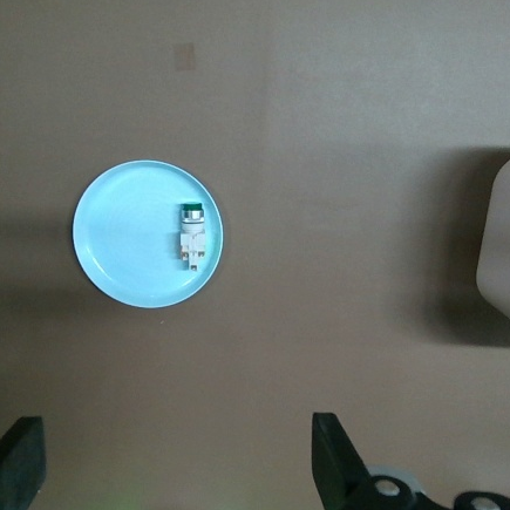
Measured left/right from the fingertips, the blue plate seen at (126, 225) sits 0.095 m to the left.
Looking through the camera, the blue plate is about 0.574 m away.
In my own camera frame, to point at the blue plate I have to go up.
